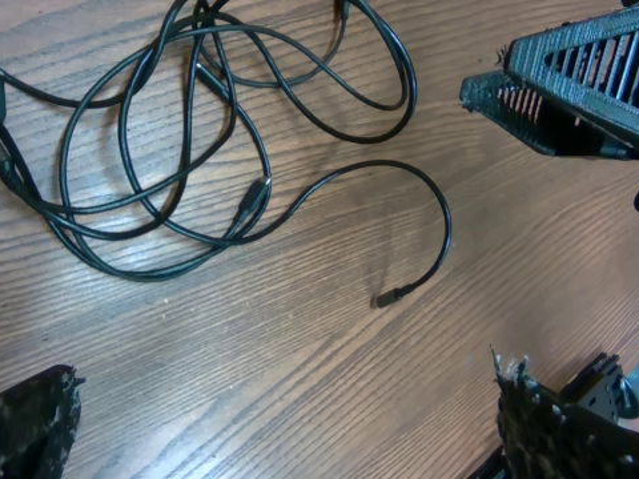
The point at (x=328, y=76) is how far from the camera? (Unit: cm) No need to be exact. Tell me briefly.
In this image, the depth of the point at (x=328, y=76) is roughly 37 cm.
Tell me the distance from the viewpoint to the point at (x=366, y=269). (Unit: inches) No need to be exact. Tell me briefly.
The point at (x=366, y=269) lies at roughly 15 in from the camera.
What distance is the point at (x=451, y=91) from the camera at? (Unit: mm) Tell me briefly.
The point at (x=451, y=91) lies at roughly 448 mm from the camera.
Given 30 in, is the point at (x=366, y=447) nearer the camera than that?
yep
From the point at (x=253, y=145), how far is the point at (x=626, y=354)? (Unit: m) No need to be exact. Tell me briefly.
The real-world distance between the point at (x=253, y=145) and the point at (x=626, y=354) is approximately 0.61 m.
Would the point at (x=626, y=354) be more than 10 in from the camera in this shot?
yep
